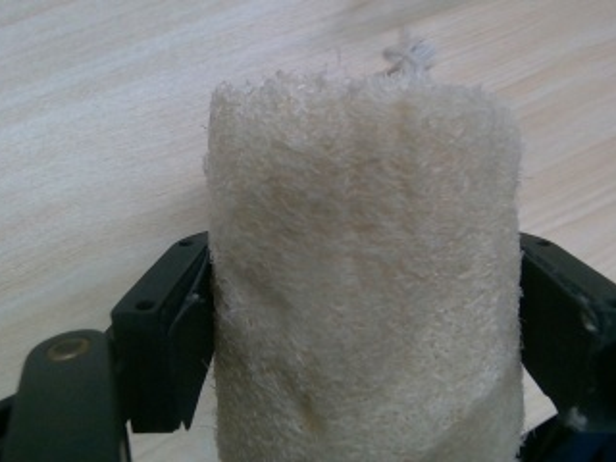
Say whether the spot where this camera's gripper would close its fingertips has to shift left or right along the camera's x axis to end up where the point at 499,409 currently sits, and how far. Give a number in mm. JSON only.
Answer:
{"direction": "right", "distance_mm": 21}

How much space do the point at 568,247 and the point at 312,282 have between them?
15.7 cm

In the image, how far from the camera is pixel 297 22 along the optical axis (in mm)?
140

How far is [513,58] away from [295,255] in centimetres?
14.3

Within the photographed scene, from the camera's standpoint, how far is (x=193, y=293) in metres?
0.076

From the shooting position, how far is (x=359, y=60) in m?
0.147

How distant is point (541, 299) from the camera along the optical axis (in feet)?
0.258

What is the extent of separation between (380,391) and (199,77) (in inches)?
4.38

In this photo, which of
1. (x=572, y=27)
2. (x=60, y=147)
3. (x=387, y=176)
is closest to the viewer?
(x=387, y=176)

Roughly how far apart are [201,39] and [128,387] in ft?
0.357

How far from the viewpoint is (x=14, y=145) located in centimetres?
12.4

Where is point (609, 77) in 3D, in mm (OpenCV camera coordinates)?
(129, -66, 174)

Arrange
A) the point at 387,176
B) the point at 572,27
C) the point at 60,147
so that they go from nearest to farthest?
the point at 387,176 → the point at 60,147 → the point at 572,27

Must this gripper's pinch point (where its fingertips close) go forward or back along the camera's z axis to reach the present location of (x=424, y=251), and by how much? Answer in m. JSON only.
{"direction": "back", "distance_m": 0.044}

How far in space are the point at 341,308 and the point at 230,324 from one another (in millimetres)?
22

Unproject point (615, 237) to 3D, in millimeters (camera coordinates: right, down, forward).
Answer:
(139, 3, 184)

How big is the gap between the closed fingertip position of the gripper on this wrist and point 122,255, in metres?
0.076

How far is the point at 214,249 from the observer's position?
0.078 m

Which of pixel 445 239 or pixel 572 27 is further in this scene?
pixel 572 27

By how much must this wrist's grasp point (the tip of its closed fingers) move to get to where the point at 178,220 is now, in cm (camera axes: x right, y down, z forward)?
(-5.6, -1.0, 2.6)

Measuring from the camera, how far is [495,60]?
160mm

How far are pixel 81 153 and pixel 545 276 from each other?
0.130m

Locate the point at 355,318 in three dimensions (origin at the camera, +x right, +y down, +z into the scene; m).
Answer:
(0.008, 0.014, 0.068)

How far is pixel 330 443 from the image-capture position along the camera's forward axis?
2.71 inches

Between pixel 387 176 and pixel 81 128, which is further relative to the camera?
pixel 81 128

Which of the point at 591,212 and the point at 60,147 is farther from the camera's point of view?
the point at 591,212

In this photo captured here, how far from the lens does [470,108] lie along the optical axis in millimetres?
67
